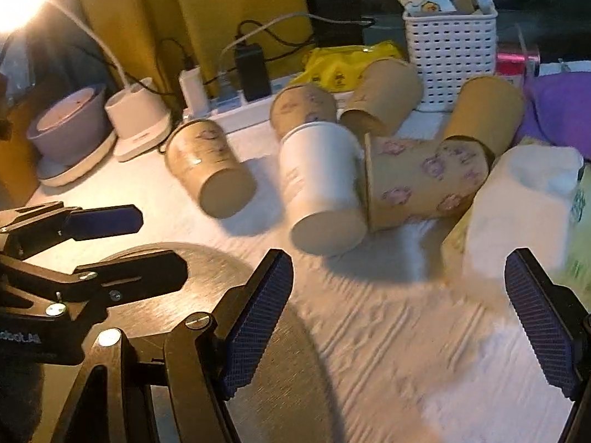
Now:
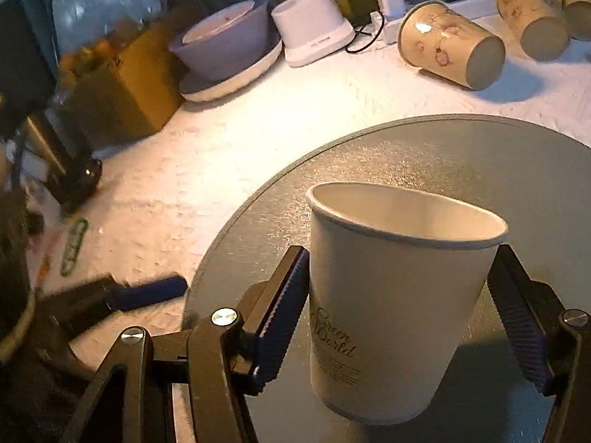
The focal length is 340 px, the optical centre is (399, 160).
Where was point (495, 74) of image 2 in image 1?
[242, 201]
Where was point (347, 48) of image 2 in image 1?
[159, 147]
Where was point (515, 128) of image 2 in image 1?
[230, 270]
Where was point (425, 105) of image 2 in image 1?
[181, 228]
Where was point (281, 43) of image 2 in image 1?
[113, 134]
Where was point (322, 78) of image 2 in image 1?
[130, 181]
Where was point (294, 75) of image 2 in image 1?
[115, 171]
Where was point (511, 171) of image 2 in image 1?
hidden
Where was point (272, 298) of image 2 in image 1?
on the gripper
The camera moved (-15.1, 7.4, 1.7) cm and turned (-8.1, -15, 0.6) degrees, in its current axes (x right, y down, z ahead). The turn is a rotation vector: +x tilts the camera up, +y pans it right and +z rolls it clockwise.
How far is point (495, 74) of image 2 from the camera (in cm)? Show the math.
Match in image 1: (242, 201)
Lens distortion: too large to triangulate
Depth ≈ 29.5 cm
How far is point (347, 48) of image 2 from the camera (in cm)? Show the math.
Match in image 1: (159, 147)
Lens distortion: too large to triangulate
Depth ≈ 43.1 cm
